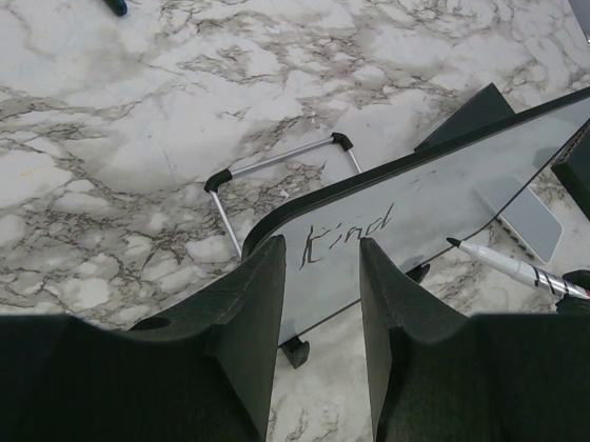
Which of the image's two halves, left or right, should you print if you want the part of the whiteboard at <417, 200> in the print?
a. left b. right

b.

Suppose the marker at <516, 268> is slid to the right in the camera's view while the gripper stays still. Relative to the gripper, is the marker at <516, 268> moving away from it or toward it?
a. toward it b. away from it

b.

